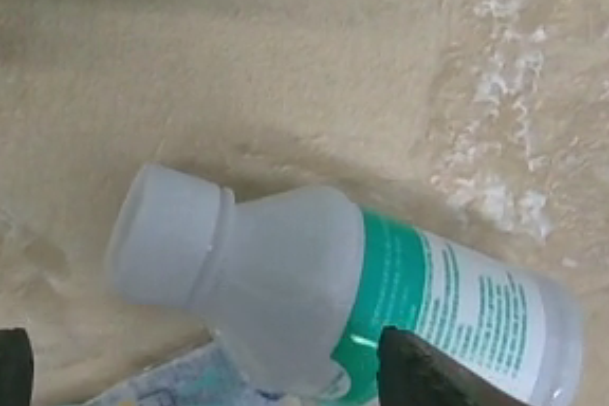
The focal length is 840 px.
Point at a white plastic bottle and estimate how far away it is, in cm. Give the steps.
Position in the image: (301, 273)
Edges: (109, 257), (580, 336)
Size in the image = √((580 − 109)² + (336 − 257)²) = 478 px
True size ≈ 10.1 cm
Distance from the camera = focal length × true size / size in the image = 840 × 10.1 / 478 = 17.7 cm
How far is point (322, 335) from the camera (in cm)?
16.2
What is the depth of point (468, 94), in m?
0.195
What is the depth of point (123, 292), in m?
0.169
